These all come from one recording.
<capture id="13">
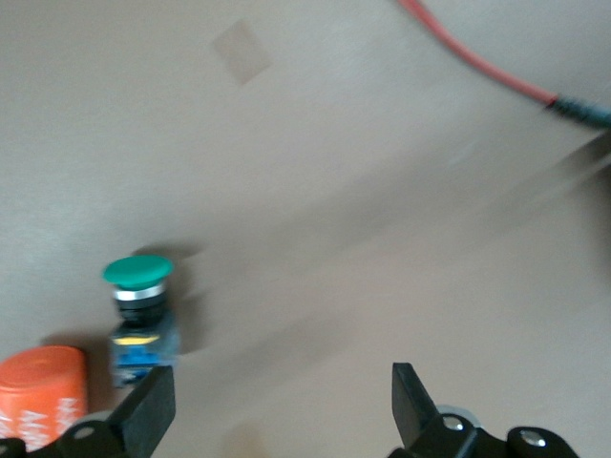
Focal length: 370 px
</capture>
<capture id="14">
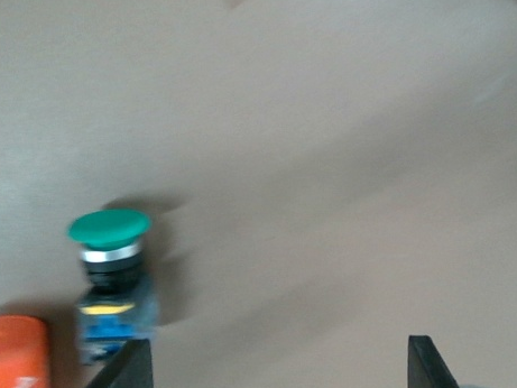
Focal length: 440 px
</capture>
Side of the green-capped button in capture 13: left.
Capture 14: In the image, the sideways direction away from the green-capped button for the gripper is right.
